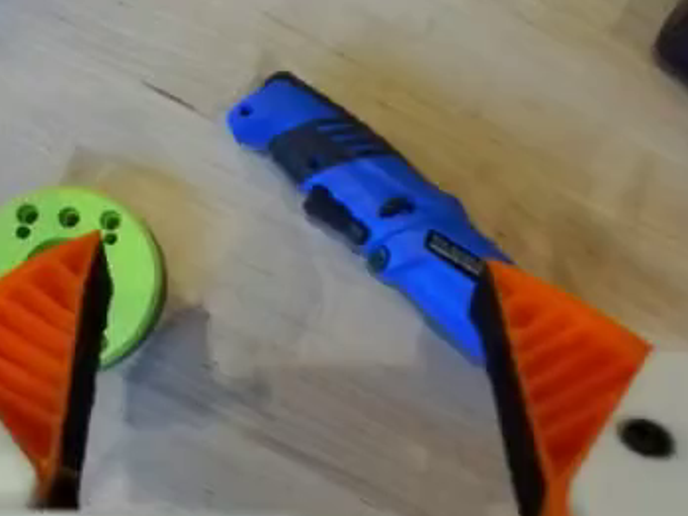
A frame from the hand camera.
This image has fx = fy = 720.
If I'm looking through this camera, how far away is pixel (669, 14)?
422 millimeters
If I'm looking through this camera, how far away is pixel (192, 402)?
345 millimeters
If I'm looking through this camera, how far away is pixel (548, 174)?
394 millimeters
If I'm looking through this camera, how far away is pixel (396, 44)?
394 millimeters
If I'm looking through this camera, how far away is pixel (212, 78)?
375 millimeters
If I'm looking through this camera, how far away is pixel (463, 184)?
385 millimeters
